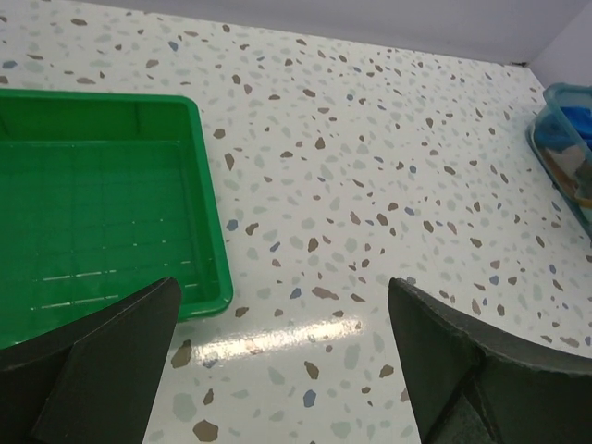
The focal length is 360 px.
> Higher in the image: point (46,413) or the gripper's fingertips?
the gripper's fingertips
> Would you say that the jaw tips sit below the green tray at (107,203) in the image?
yes
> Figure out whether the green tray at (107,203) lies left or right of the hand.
left
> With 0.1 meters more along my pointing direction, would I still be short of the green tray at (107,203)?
yes
